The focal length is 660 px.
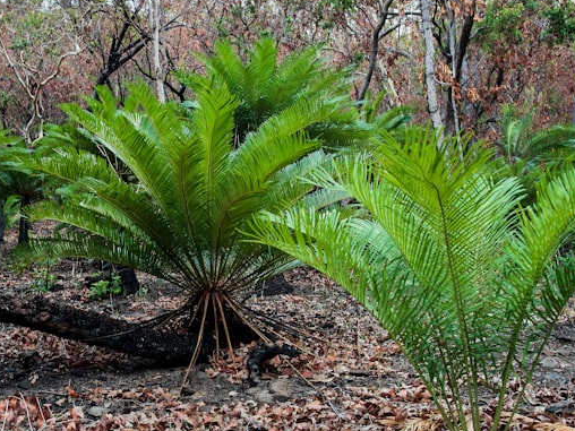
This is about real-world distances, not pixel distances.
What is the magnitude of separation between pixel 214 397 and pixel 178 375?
59 centimetres

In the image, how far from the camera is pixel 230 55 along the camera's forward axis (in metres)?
7.21

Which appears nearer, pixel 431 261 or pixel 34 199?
pixel 431 261

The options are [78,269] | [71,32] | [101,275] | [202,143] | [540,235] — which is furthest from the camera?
[71,32]

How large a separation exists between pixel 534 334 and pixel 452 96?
8.32 meters

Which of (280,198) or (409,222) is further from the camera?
(280,198)

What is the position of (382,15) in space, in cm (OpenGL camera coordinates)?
(149, 321, -1116)

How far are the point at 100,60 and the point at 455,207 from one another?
15.6m

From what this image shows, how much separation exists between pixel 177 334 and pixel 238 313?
20.6 inches

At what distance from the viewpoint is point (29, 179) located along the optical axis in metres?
10.9

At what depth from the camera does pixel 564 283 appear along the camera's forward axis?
8.71 ft

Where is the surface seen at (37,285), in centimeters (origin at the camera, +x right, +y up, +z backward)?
(-317, -89, -807)

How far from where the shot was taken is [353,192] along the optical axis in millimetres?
2785

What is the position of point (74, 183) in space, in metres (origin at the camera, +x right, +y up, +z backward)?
(-1.70, 0.25, -5.15)

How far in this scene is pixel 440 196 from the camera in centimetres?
253

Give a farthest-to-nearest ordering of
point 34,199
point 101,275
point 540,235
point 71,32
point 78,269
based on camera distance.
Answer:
point 71,32 → point 34,199 → point 78,269 → point 101,275 → point 540,235

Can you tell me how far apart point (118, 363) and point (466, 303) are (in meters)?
3.17

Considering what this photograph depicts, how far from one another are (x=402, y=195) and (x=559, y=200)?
23.5 inches

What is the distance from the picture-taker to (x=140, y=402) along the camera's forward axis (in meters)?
4.23

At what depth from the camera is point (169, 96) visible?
58.1 ft

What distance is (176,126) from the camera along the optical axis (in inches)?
187

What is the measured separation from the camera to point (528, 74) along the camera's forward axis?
55.9 feet

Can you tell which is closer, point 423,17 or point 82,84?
point 423,17
